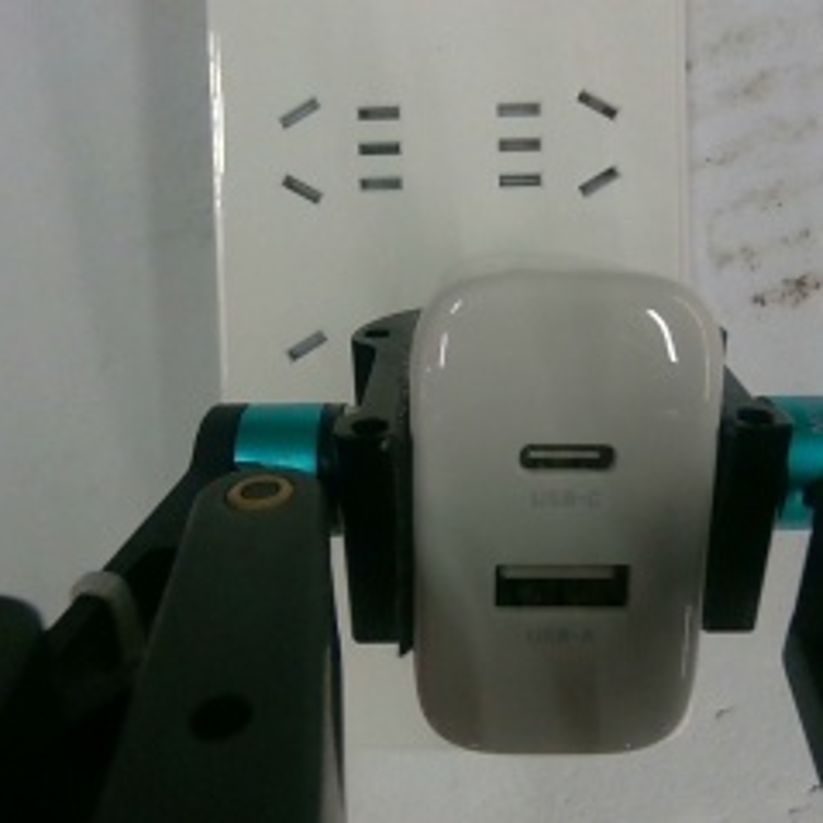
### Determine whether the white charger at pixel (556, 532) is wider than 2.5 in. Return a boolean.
false

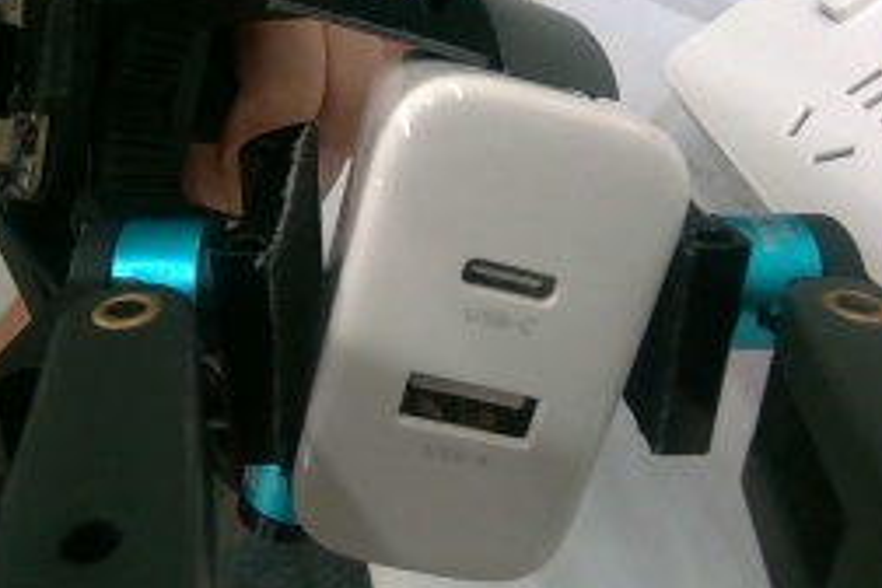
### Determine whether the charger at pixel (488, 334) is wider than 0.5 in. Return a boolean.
true

